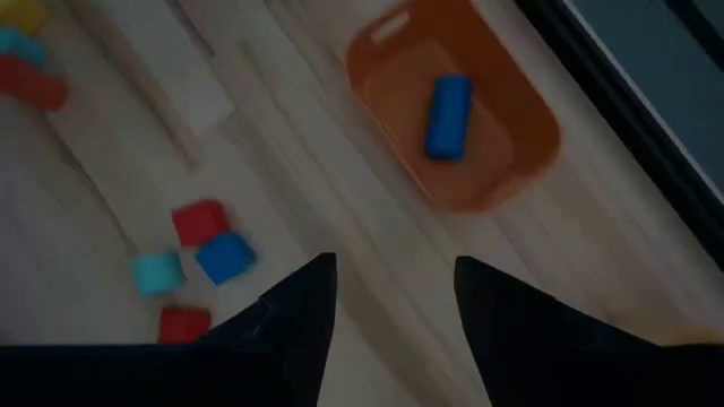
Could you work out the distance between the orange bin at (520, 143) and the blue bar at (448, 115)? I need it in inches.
Roughly 2.5 in.
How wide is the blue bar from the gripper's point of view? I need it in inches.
Roughly 1.2 in.
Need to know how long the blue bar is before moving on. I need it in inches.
Roughly 2.6 in.
